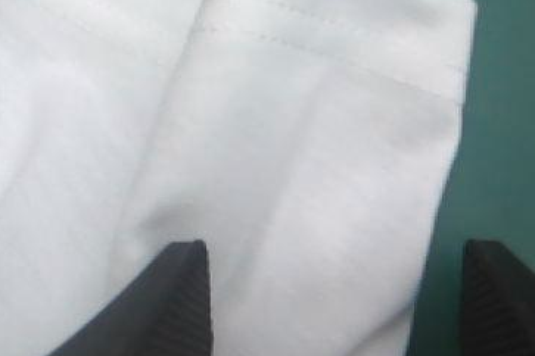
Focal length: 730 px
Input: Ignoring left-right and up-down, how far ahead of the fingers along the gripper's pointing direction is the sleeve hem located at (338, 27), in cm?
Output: About 4.1 cm.
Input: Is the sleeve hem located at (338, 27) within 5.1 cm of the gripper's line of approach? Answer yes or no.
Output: Yes.
